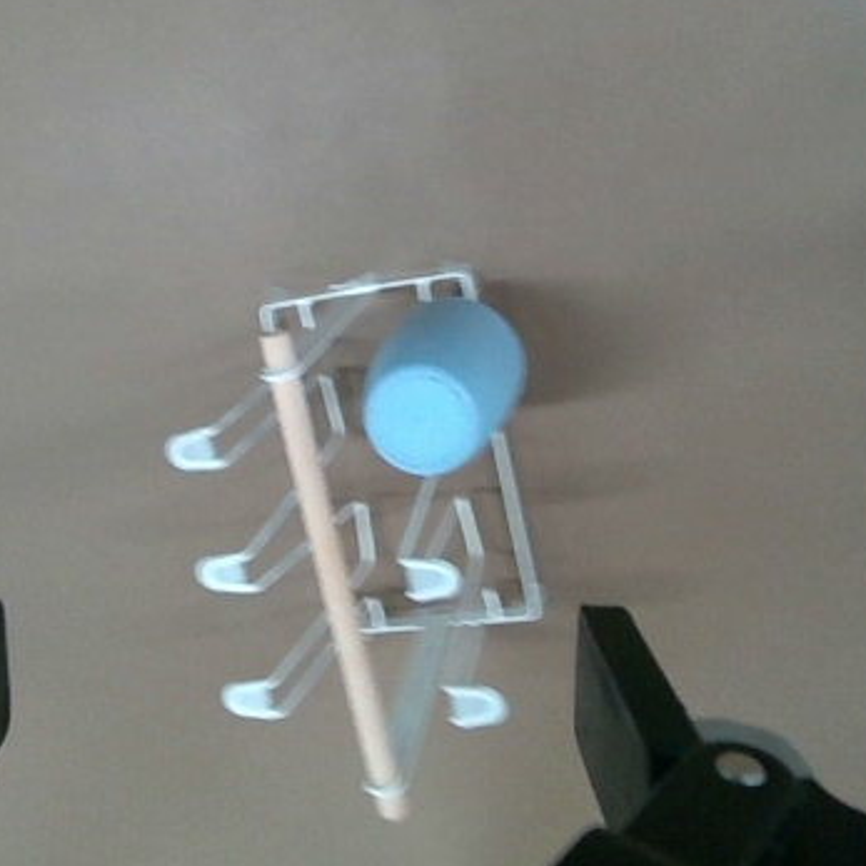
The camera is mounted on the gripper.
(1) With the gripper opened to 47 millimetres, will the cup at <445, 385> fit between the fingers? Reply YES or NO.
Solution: NO.
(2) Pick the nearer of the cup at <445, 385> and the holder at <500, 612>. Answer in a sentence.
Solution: Depth-wise, of the cup at <445, 385> and the holder at <500, 612>, the nearer is the cup.
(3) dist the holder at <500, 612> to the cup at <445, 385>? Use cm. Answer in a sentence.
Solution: Measured in 3D, the distance from the holder at <500, 612> to the cup at <445, 385> is 25.6 centimetres.
